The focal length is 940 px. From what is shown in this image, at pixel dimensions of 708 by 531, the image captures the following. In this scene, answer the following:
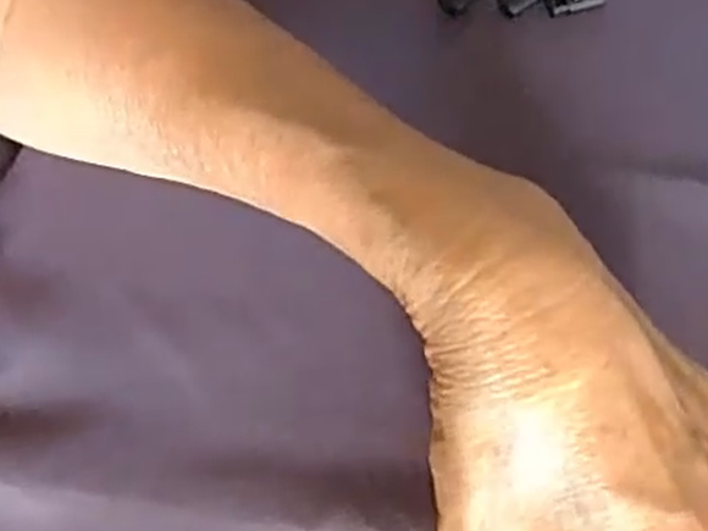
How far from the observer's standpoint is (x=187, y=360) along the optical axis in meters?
0.300

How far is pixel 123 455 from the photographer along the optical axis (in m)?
0.295

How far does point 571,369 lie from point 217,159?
0.351 feet

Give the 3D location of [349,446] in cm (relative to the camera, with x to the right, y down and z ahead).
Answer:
(0.0, 5.4, 28.9)

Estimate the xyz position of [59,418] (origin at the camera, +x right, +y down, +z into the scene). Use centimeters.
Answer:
(-8.7, 4.5, 30.0)

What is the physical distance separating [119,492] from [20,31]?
0.136 meters

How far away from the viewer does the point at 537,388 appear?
0.655ft

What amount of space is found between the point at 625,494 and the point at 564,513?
0.046 ft

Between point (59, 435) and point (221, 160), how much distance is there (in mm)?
107

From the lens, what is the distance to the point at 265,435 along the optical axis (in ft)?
0.959

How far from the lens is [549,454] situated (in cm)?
20.3

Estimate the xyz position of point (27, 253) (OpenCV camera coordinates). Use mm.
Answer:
(-104, -5, 321)

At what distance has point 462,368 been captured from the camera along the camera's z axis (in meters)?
0.205

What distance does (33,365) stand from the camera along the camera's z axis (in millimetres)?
308

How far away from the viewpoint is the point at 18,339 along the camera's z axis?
31.1cm

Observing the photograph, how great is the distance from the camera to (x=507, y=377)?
0.201m
